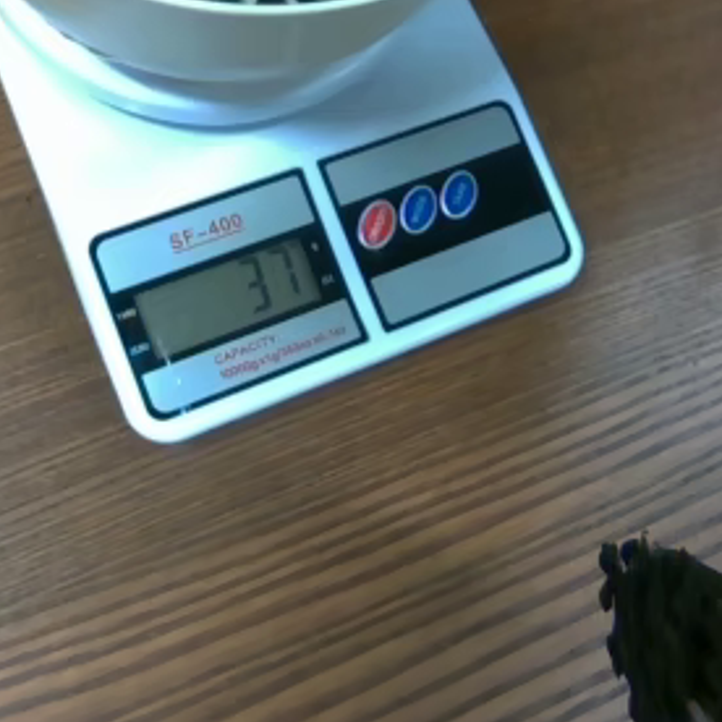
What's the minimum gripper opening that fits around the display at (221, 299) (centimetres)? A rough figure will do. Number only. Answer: 2
